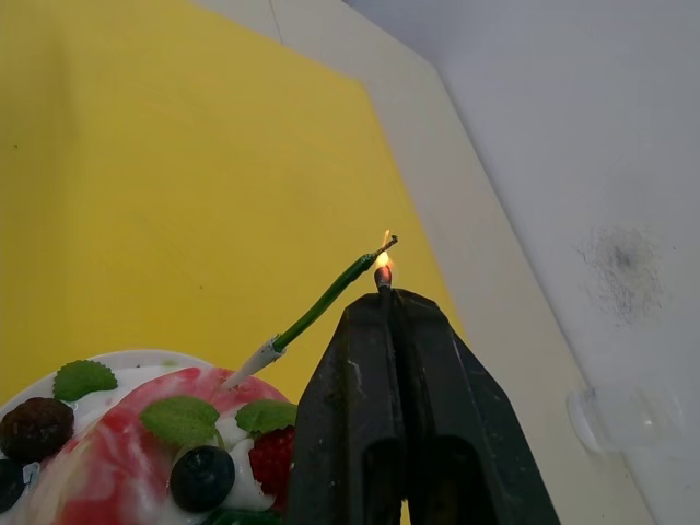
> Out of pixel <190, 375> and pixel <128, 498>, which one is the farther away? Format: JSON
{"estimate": "pixel <190, 375>"}
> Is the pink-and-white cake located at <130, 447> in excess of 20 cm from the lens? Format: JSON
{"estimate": false}
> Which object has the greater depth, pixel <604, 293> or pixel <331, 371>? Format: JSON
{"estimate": "pixel <604, 293>"}
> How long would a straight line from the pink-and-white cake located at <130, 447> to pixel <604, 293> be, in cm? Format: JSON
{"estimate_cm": 57.3}
